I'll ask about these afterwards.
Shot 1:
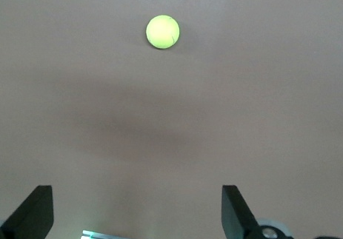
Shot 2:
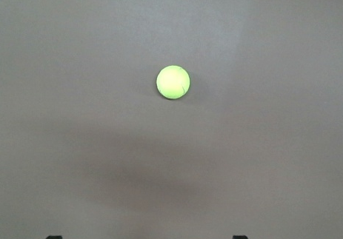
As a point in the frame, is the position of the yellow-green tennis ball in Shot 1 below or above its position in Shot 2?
above
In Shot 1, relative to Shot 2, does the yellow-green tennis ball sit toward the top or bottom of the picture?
top
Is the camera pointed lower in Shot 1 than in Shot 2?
yes
